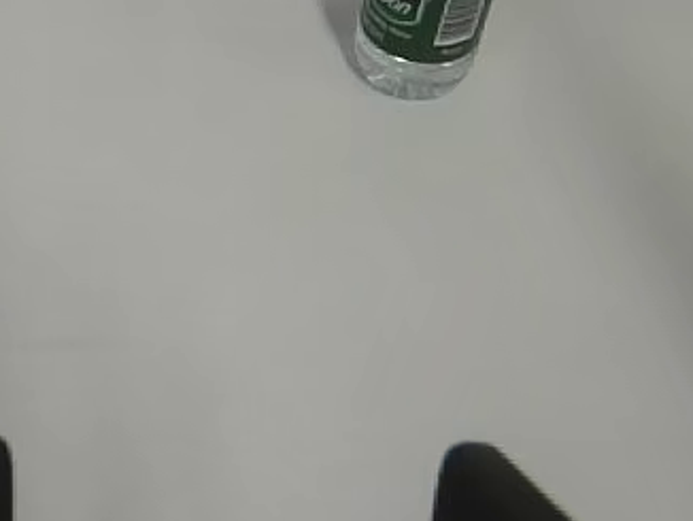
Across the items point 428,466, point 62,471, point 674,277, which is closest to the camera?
point 428,466

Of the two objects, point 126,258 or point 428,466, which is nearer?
point 428,466

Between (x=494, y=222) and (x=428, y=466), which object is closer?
(x=428, y=466)

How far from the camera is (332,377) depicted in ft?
1.344

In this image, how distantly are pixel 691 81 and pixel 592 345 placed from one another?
0.587 ft

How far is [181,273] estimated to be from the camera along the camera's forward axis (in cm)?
42.9

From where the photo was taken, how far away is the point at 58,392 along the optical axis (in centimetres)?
38.8

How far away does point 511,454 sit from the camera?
0.402 m

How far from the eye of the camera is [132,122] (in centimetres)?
47.7

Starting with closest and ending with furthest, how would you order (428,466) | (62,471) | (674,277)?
(428,466)
(62,471)
(674,277)

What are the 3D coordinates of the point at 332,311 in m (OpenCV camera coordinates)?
(-0.006, 0.021, 0.429)

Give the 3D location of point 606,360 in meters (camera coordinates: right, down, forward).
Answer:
(0.102, 0.039, 0.434)

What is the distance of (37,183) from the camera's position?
1.466 ft

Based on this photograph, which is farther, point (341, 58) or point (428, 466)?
point (341, 58)

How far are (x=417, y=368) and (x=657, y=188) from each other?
0.156 m

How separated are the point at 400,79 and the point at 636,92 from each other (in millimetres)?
121

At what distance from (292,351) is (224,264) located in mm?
50

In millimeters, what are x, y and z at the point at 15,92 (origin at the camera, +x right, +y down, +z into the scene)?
(-156, -79, 478)

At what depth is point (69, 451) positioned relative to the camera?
374mm

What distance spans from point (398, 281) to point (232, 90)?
13.1 centimetres

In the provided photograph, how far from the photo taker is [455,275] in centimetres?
44.9

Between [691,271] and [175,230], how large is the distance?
0.220 metres

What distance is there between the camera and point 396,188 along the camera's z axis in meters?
0.475
